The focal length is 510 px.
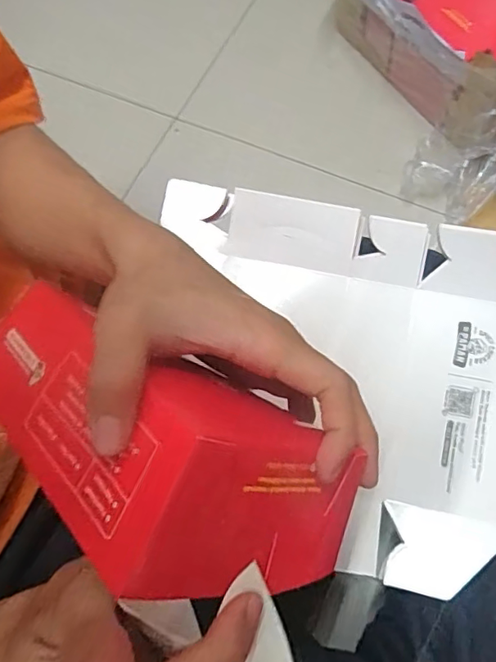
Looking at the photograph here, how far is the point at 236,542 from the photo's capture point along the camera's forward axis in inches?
8.58

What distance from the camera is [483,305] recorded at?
0.40m

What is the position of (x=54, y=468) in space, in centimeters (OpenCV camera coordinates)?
(-7.2, 5.2, 24.1)

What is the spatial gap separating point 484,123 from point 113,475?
1.649 feet

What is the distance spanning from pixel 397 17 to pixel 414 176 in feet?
0.60

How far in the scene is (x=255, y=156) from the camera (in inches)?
25.84

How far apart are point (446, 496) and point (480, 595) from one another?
70 millimetres

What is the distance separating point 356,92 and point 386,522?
0.53 meters

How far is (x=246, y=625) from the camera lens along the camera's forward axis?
0.20 m

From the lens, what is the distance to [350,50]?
660 mm

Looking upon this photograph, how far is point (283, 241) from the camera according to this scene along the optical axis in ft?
1.43

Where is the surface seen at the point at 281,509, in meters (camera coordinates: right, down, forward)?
(0.019, 0.072, 0.228)

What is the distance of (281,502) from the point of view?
22.7cm

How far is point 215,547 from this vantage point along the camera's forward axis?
0.21 metres

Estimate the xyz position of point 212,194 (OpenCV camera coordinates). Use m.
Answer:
(-0.023, -0.120, 0.446)

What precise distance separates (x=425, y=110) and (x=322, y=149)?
0.468ft

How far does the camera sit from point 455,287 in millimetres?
405
